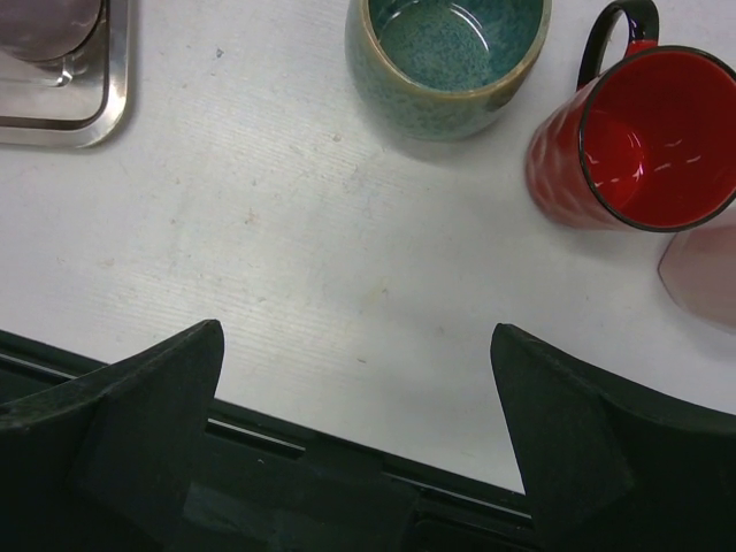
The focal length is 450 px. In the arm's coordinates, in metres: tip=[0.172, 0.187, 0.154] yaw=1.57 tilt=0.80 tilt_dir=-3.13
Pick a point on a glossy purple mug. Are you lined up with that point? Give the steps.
Glossy purple mug: pixel (39, 29)
Going straight down, the gripper lands at: (362, 287)
Error right in the image ≈ -0.197 m
Error up in the image ≈ 0.159 m
Image right, in the arm's axes = (cos(yaw), sin(yaw)) = (cos(1.57), sin(1.57)) = (0.001, 1.000)
Image up, in the arm's axes = (-sin(yaw), cos(yaw)) = (-1.000, 0.001)
Move = error right * image right + error up * image up = -0.197 * (0.001, 1.000) + 0.159 * (-1.000, 0.001) = (-0.159, -0.197) m
New position = tip + move = (0.172, 0.187) + (-0.159, -0.197) = (0.013, -0.010) m
Distance to move = sqrt((-0.159)^2 + (-0.197)^2) = 0.253 m
Lined up (within 0.02 m)? 0.253 >= 0.02, so no
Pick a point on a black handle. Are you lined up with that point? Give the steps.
Black handle: pixel (639, 20)
Going straight down, the gripper lands at: (362, 287)
Error right in the image ≈ 0.136 m
Error up in the image ≈ 0.139 m
Image right, in the arm's axes = (cos(yaw), sin(yaw)) = (cos(1.57), sin(1.57)) = (0.001, 1.000)
Image up, in the arm's axes = (-sin(yaw), cos(yaw)) = (-1.000, 0.001)
Move = error right * image right + error up * image up = 0.136 * (0.001, 1.000) + 0.139 * (-1.000, 0.001) = (-0.139, 0.136) m
New position = tip + move = (0.172, 0.187) + (-0.139, 0.136) = (0.033, 0.323) m
Distance to move = sqrt((-0.139)^2 + 0.136^2) = 0.194 m
Lined up (within 0.02 m)? 0.194 >= 0.02, so no
